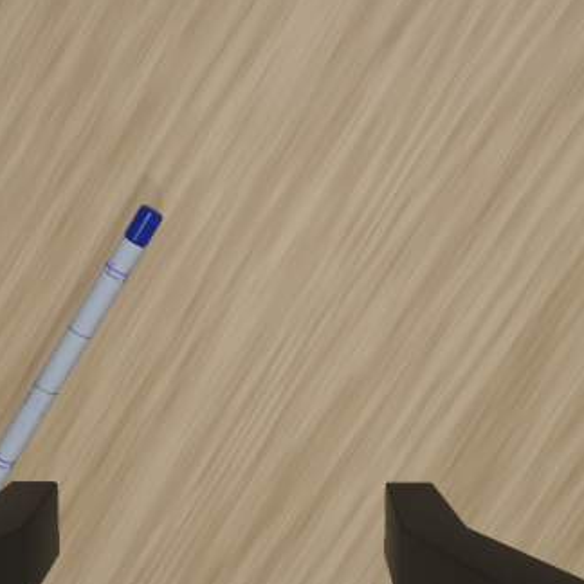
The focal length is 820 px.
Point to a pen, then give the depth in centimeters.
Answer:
(65, 354), 29.2 centimeters

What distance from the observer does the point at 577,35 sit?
281mm

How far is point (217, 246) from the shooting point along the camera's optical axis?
29.4cm

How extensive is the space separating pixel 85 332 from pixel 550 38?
0.19 metres

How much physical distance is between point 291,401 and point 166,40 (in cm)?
13.6

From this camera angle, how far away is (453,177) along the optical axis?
289 millimetres

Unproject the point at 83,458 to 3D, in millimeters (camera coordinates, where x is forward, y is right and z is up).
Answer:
(306, -77, -62)

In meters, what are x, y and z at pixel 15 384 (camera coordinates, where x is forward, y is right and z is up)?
(0.303, -0.102, -0.034)

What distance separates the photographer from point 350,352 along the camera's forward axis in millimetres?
298

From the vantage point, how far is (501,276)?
0.29 metres

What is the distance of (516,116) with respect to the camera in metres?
0.28

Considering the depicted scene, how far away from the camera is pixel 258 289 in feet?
0.97

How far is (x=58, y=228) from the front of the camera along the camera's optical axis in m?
0.29
